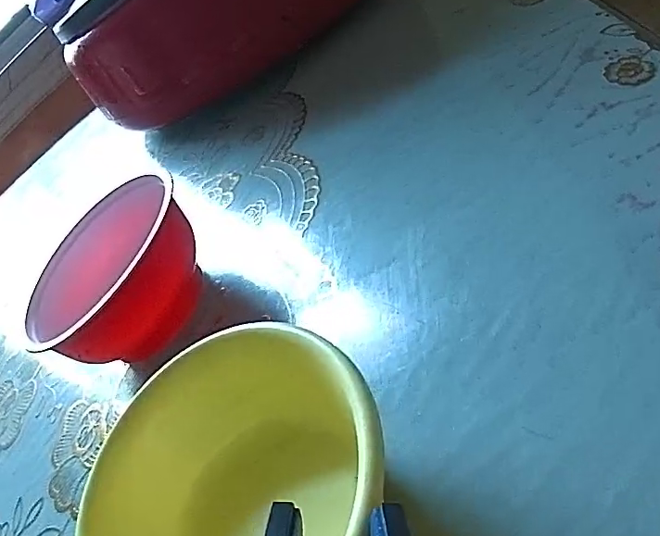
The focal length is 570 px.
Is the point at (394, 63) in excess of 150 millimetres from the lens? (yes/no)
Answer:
Yes.
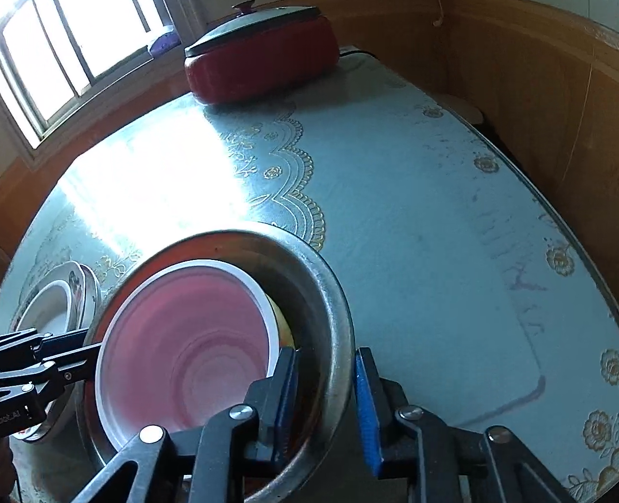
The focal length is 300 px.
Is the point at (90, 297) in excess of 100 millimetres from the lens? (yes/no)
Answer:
Yes.
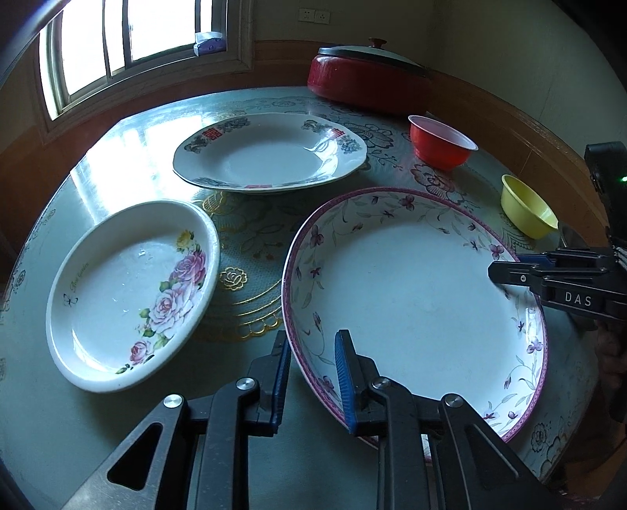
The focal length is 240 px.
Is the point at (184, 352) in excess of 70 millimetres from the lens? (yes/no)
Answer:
Yes.
